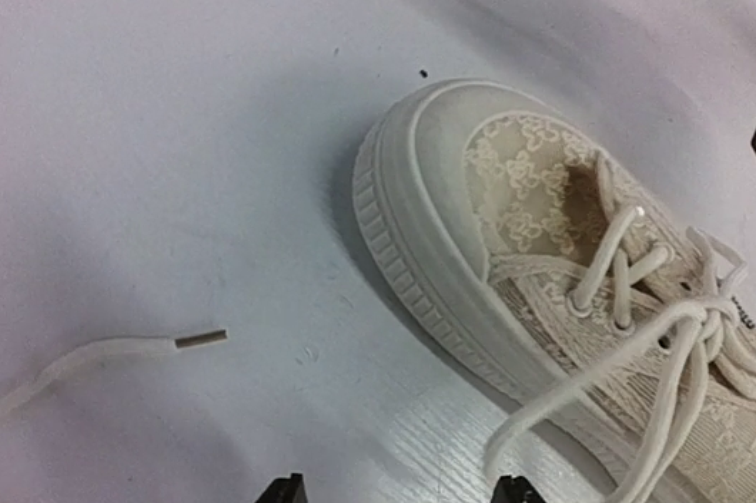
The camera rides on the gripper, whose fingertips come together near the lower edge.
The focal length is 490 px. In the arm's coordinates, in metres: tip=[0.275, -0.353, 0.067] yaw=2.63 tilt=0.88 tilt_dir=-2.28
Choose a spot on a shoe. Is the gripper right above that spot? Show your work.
Shoe: pixel (501, 258)
Going straight down, the gripper lands at: (362, 479)
Offset right in the picture ~ 0.032 m
Offset up in the picture ~ 0.065 m
Picture right, in the arm's axes = (cos(yaw), sin(yaw)) = (cos(2.63), sin(2.63)) = (-0.872, 0.490)
Picture up, in the arm's axes = (-sin(yaw), cos(yaw)) = (-0.490, -0.872)
Move = offset right * picture right + offset up * picture up = 0.032 * (-0.872, 0.490) + 0.065 * (-0.490, -0.872) = (-0.060, -0.041) m
New position = tip + move = (0.275, -0.353) + (-0.060, -0.041) = (0.215, -0.394) m
Length of the move = sqrt((-0.060)**2 + (-0.041)**2) = 0.073 m
Lined up (within 0.02 m)? 0.073 >= 0.02, so no
